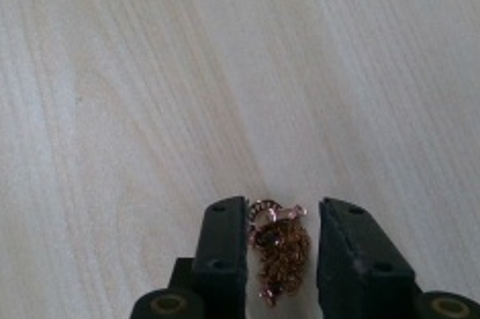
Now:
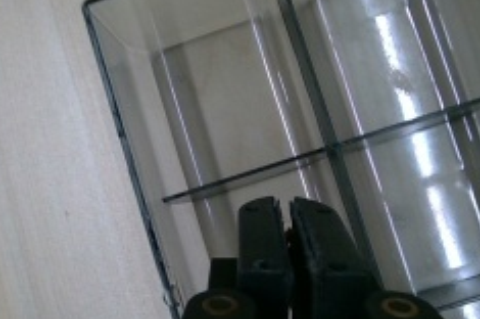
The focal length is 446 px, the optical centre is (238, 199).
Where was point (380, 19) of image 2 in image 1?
out of view
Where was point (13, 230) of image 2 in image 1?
out of view
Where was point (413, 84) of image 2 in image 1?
out of view
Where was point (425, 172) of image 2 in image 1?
out of view
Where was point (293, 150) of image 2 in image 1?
out of view
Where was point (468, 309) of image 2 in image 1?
out of view
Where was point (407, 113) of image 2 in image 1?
out of view
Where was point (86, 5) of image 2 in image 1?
out of view
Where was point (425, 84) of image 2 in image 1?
out of view
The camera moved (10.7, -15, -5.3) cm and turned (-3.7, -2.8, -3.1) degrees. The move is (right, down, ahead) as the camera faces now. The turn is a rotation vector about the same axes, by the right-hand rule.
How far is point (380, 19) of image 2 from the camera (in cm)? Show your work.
In image 1: out of view, so can't triangulate
Depth by eye: about 16.6 cm
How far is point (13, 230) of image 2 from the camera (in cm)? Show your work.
In image 1: out of view, so can't triangulate
Depth by eye: about 17.9 cm
